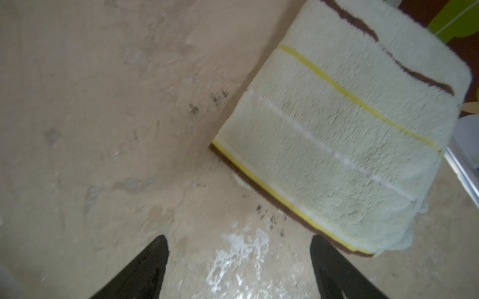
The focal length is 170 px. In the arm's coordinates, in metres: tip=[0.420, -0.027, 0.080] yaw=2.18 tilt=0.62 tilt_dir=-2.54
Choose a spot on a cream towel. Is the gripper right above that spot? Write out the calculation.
Cream towel: pixel (336, 131)
Spot straight below the gripper: (239, 216)
Offset right in the picture ~ 0.087 m
Offset up in the picture ~ 0.074 m
Picture right, in the arm's axes = (cos(yaw), sin(yaw)) = (cos(2.18), sin(2.18)) = (-0.572, 0.820)
Picture up, in the arm's axes = (-sin(yaw), cos(yaw)) = (-0.820, -0.572)
Move = offset right * picture right + offset up * picture up = 0.087 * (-0.572, 0.820) + 0.074 * (-0.820, -0.572) = (-0.110, 0.029) m
Target = tip + move = (0.420, -0.027) + (-0.110, 0.029) = (0.310, 0.002) m
Distance to move = sqrt((-0.110)**2 + 0.029**2) = 0.114 m
Lined up (within 0.02 m)? 0.114 >= 0.02, so no
